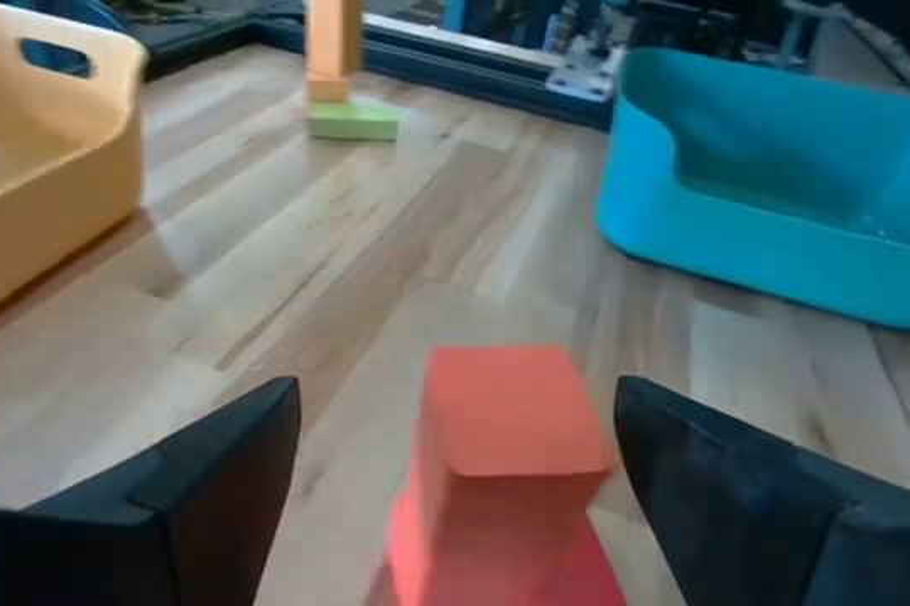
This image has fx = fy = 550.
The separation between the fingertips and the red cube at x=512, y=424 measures 1.5 cm.
